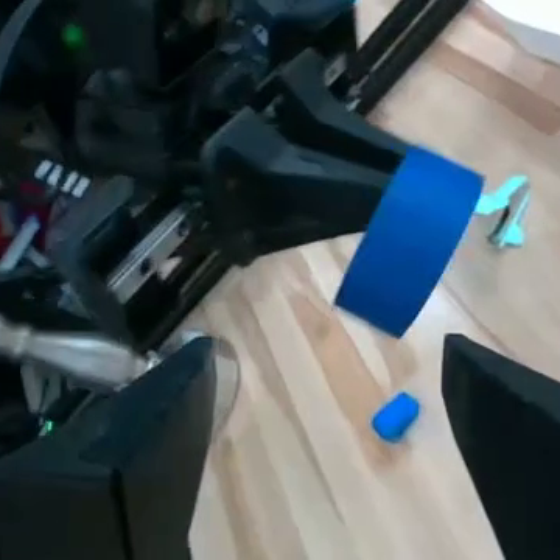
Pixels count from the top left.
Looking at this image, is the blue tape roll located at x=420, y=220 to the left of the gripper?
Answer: No
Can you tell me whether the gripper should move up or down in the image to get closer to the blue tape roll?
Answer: Up
